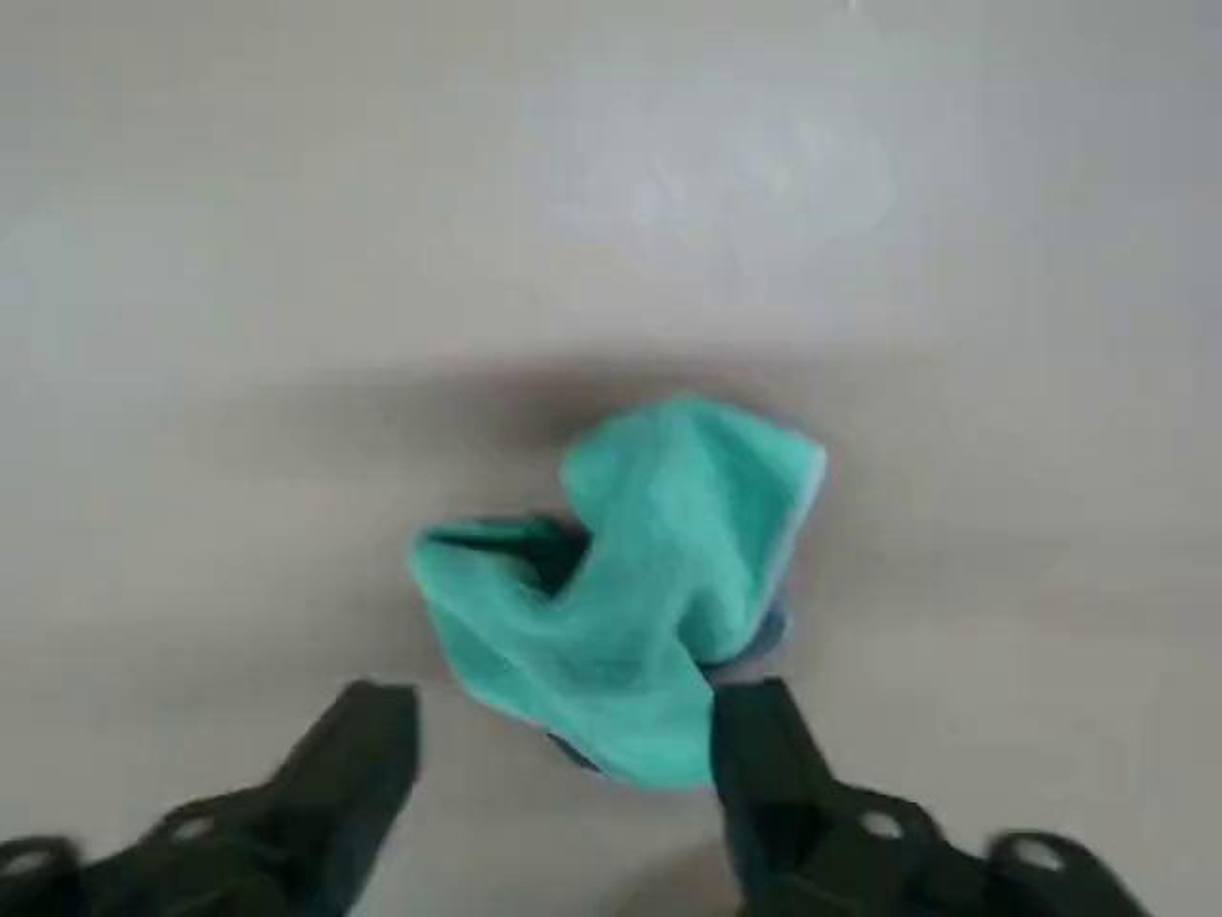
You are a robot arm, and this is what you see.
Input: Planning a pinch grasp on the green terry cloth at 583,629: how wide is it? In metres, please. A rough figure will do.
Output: 0.09
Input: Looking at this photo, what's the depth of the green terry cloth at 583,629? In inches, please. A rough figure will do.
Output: 8
